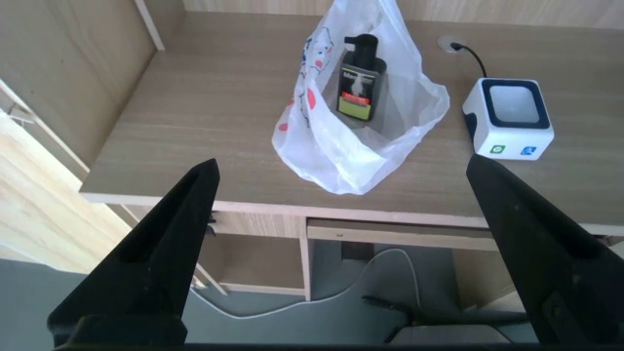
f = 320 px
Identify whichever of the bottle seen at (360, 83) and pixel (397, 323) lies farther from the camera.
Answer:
Pixel (397, 323)
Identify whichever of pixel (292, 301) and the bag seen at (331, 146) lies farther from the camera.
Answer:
Pixel (292, 301)
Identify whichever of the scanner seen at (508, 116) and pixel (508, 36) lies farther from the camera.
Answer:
Pixel (508, 36)
